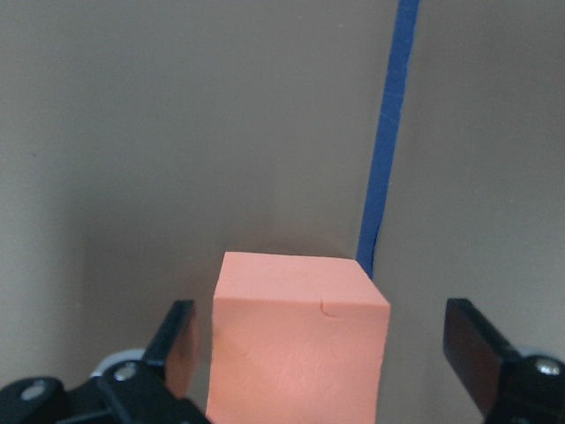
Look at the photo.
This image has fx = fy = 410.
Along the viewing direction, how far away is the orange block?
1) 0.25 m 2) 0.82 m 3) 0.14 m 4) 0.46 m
3
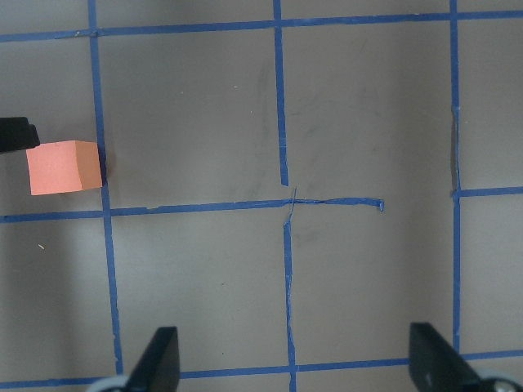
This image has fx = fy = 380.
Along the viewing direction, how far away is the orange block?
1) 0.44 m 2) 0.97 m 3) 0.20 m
1
